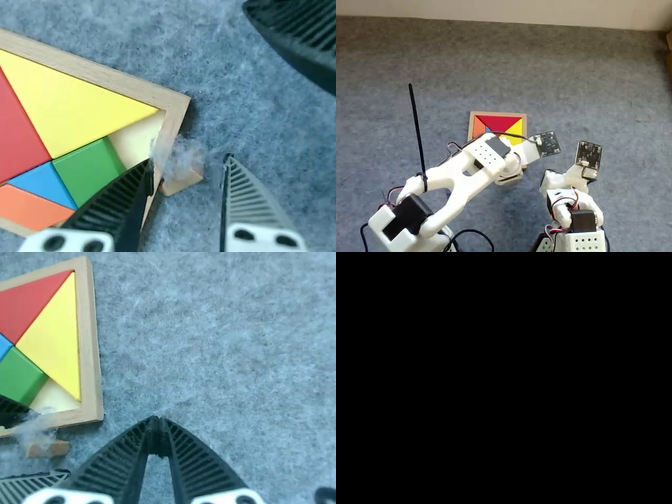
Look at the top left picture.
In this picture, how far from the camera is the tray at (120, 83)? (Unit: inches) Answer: 4.7 in.
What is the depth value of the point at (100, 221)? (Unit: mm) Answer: 82 mm.
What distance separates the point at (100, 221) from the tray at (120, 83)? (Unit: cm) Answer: 6.7 cm.
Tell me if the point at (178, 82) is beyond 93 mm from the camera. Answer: Yes.
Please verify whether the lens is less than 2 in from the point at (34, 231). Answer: No.
